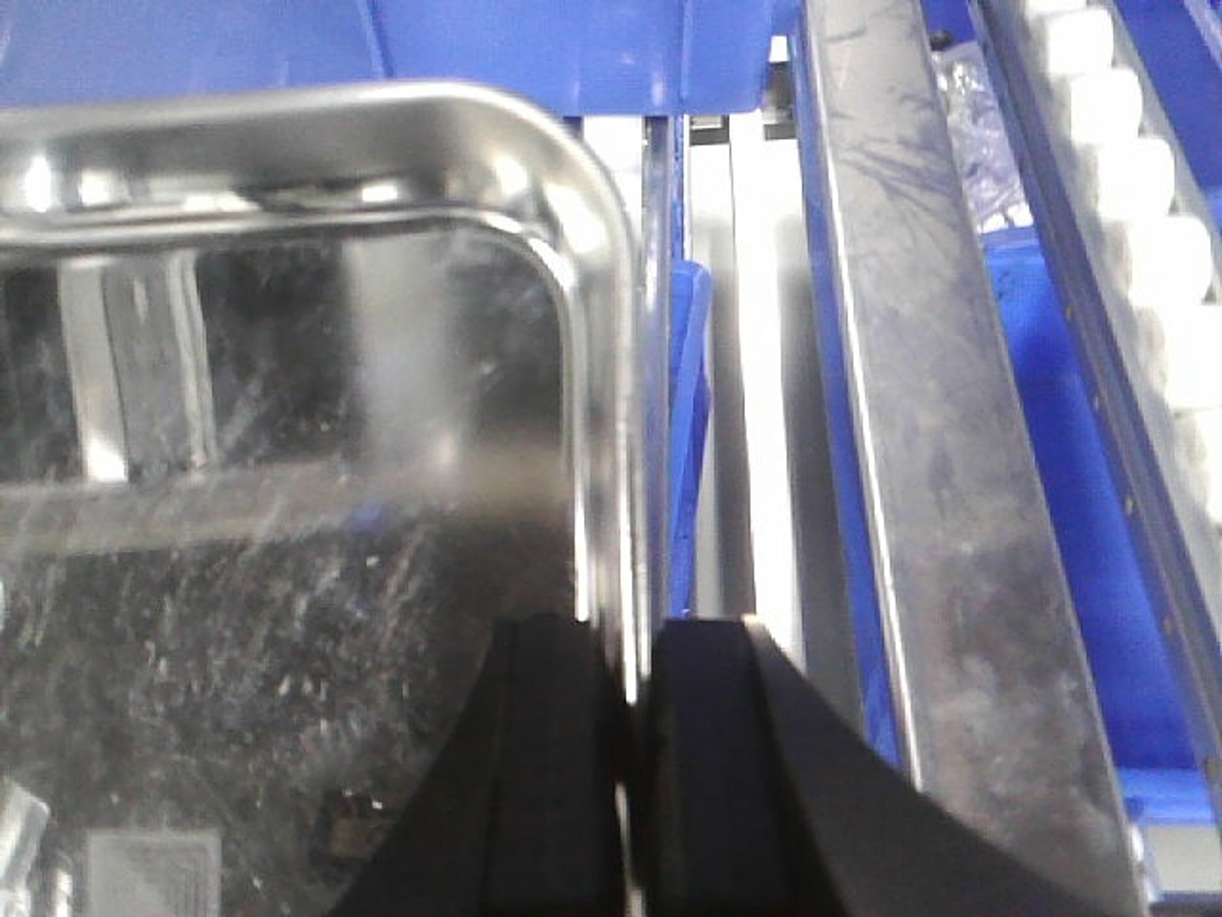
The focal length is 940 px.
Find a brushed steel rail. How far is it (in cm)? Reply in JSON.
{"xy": [936, 480], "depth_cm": 22.2}
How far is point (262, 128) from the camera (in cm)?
19.8
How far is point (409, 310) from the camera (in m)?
0.211
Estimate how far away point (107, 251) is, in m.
0.220
